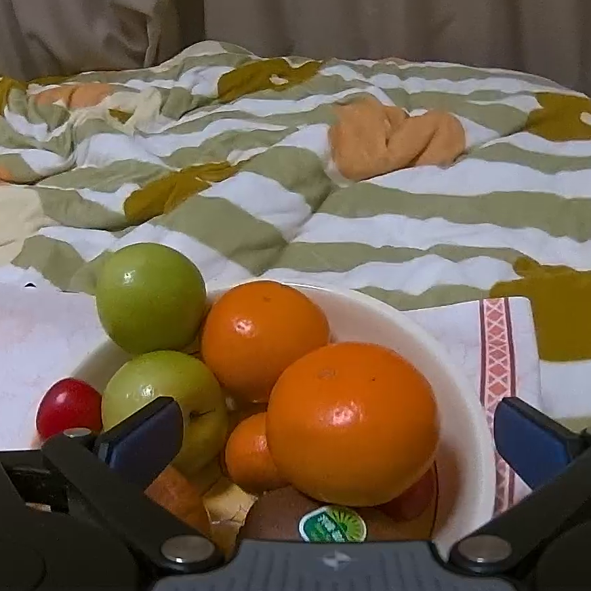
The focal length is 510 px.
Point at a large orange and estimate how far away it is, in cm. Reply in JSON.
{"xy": [352, 421], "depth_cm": 14.2}
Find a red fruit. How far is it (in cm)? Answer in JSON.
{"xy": [68, 408], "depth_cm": 19.2}
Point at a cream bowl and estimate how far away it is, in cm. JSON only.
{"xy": [453, 380], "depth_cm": 20.5}
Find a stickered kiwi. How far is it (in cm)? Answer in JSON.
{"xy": [327, 520], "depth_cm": 15.1}
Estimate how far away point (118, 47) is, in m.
1.226
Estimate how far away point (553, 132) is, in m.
0.782
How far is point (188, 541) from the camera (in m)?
0.060
